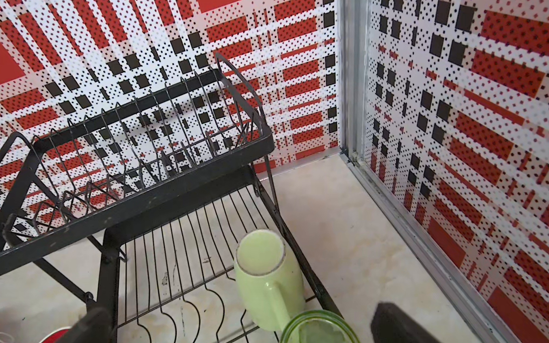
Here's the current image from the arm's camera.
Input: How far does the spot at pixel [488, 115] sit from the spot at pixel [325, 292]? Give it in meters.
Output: 0.250 m
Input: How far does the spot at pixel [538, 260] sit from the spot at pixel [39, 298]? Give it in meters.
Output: 0.726 m
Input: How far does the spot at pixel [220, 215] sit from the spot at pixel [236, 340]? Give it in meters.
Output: 0.214 m
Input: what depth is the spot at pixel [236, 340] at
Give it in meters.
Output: 0.356 m
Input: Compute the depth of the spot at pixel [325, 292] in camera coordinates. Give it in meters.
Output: 0.329 m
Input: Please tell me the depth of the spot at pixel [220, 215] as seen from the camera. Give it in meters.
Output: 0.517 m
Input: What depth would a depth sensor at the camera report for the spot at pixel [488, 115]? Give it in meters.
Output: 0.321 m
